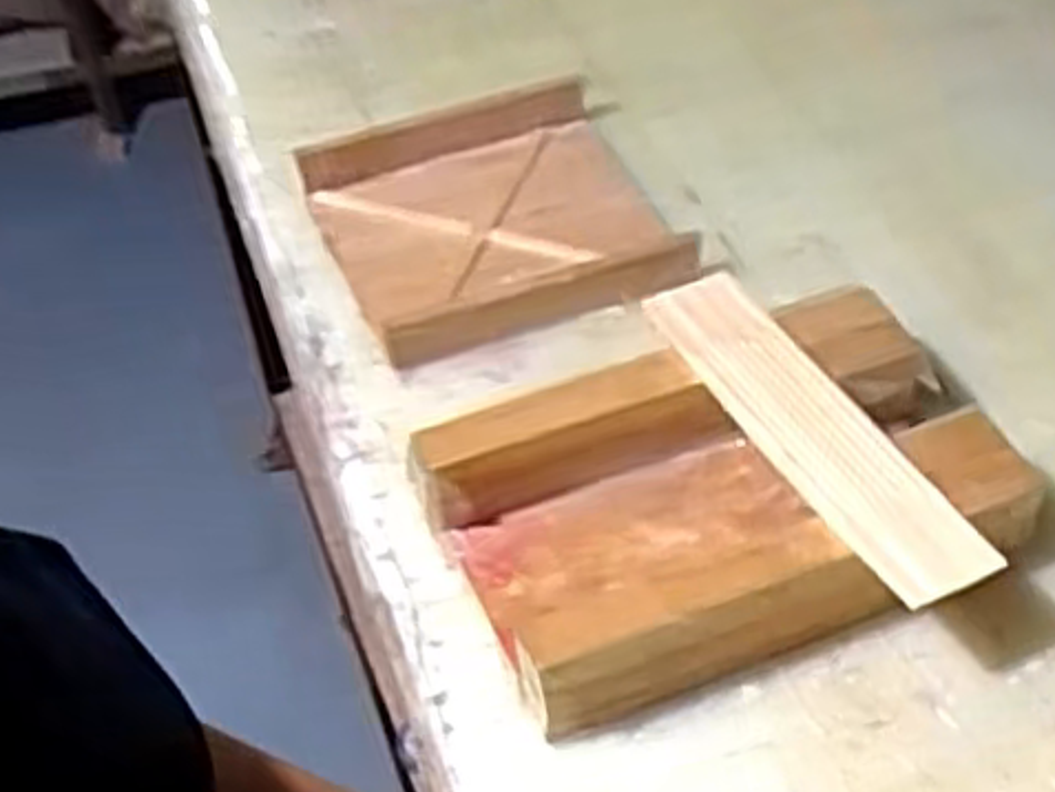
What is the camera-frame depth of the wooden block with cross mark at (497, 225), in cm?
90.6
